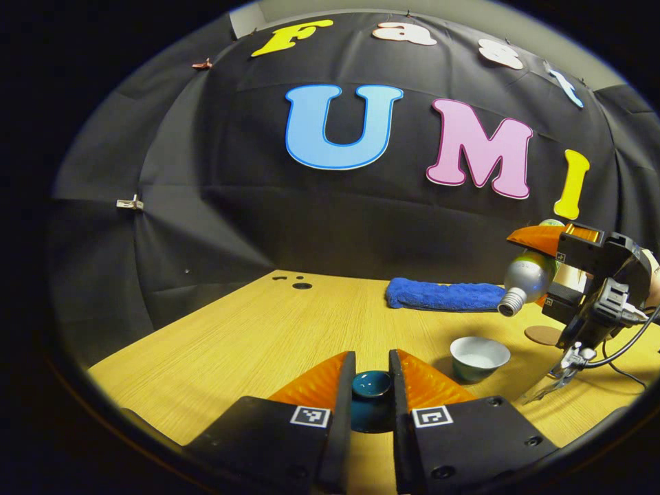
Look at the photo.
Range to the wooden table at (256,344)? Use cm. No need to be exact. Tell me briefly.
That's 28 cm.
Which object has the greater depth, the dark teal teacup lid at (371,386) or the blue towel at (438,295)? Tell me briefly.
That would be the blue towel.
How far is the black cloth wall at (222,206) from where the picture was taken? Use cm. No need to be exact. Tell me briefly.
Somewhere near 66 cm.
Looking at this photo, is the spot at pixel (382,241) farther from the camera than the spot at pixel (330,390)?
Yes.
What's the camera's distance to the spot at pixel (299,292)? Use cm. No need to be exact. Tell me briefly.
Estimated at 56 cm.
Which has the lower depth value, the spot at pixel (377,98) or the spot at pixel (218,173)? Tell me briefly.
Looks like the spot at pixel (377,98).
